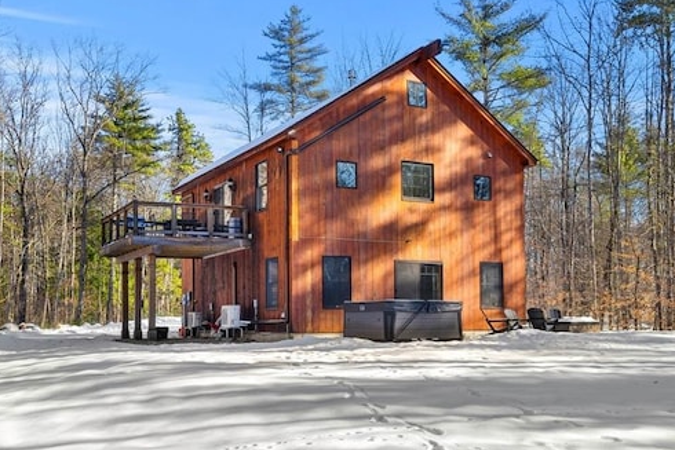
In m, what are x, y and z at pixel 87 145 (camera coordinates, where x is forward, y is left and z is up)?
(32.01, 10.84, 3.47)

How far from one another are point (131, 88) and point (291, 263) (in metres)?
21.5

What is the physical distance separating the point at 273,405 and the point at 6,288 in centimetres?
3514

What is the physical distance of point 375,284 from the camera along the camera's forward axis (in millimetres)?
17620

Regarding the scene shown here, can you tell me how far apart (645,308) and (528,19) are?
1217 cm

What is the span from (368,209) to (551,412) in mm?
12125

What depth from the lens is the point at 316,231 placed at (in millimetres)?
17047

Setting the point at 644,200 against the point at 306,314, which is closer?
the point at 306,314

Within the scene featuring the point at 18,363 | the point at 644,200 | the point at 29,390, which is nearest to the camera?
the point at 29,390

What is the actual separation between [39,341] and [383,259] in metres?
8.82

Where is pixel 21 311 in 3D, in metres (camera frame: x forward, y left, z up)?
(28.95, 12.32, -3.38)

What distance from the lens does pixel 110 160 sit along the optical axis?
37.1 metres

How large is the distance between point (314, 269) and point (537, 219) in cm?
2179

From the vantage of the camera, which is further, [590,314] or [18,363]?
[590,314]

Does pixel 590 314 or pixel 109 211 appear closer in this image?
pixel 590 314

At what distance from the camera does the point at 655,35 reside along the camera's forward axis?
24938 mm

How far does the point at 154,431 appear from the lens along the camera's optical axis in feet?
17.5

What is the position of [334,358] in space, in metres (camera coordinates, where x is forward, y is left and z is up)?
(10.58, 0.05, -1.91)

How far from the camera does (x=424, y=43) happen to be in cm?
1847

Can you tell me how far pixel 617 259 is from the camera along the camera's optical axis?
28.7 metres

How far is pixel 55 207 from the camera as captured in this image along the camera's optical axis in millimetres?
36990

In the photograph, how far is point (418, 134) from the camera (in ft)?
61.2

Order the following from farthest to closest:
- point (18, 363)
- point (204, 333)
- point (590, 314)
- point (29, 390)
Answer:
point (590, 314)
point (204, 333)
point (18, 363)
point (29, 390)
